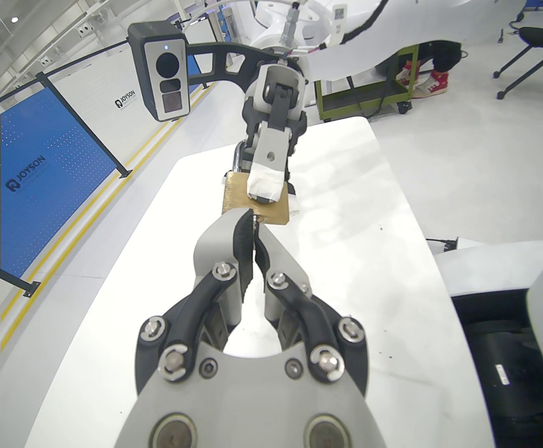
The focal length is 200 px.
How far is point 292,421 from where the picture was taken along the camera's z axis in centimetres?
4.7

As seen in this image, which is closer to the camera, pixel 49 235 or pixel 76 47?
pixel 49 235

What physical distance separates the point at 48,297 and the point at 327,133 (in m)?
2.001

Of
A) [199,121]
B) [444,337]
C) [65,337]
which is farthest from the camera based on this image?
[199,121]

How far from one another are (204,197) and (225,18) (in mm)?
5153

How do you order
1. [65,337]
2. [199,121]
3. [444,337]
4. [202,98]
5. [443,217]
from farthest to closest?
[202,98]
[199,121]
[65,337]
[443,217]
[444,337]

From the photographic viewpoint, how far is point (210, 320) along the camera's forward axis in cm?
7.5

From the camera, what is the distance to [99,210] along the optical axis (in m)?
1.888

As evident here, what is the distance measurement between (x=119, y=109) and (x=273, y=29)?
2784 mm

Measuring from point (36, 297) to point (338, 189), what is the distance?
6.965ft

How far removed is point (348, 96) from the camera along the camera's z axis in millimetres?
1532

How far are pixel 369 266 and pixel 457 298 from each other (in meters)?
0.338

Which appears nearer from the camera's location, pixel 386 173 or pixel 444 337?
pixel 444 337

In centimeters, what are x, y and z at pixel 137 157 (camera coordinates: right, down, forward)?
(-146.0, -84.3, 244.3)

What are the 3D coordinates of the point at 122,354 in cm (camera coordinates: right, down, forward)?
(-21.0, 20.1, 30.4)

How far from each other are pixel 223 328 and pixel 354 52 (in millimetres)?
328

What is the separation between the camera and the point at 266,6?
205mm

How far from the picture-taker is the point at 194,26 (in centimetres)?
338.7

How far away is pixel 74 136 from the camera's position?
1.793 m

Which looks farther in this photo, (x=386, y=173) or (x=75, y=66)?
(x=75, y=66)

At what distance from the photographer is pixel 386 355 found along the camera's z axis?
21.1 centimetres

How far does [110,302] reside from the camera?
14.94 inches

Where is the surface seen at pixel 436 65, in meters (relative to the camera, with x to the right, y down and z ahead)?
(1.412, -1.260, 1.439)
